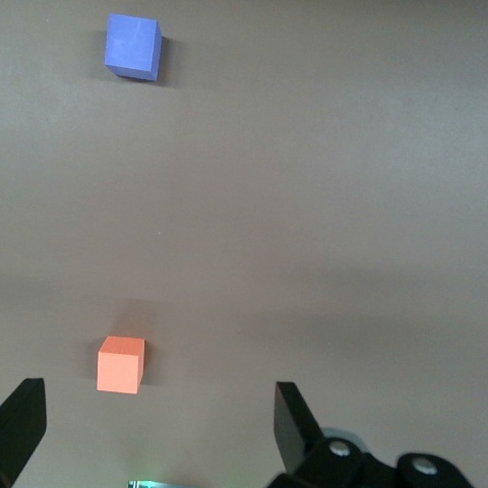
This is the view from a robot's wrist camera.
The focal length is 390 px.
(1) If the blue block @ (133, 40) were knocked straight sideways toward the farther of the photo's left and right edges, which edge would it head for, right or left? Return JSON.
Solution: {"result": "right"}
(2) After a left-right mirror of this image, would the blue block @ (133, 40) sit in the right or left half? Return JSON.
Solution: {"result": "right"}
